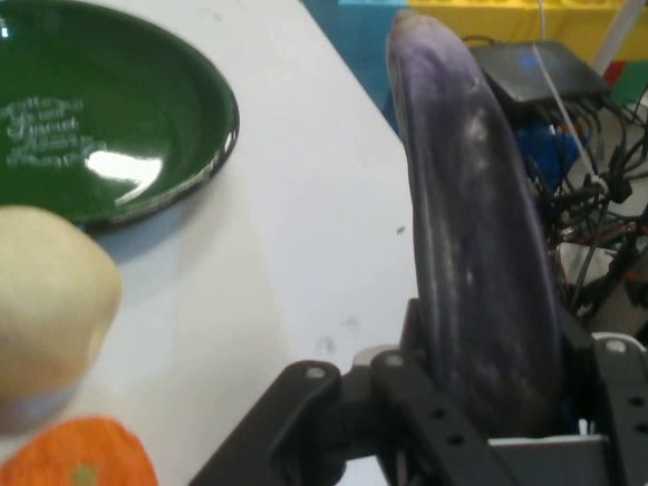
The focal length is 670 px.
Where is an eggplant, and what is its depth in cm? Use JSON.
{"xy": [473, 230], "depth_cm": 16.0}
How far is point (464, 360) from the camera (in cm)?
15.1
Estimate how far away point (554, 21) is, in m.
1.507
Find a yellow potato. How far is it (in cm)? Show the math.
Pixel: (45, 298)
Endpoints: (60, 217), (60, 387)
Apparent size = 387 - 217 = 170 px
Actual size ~ 6.8 cm
Depth = focal length * actual size / apparent size = 670 * 6.8 / 170 = 26.8 cm
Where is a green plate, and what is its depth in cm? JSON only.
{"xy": [167, 168], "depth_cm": 40.3}
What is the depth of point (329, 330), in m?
0.353
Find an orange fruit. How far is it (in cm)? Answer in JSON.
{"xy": [78, 458], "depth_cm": 22.0}
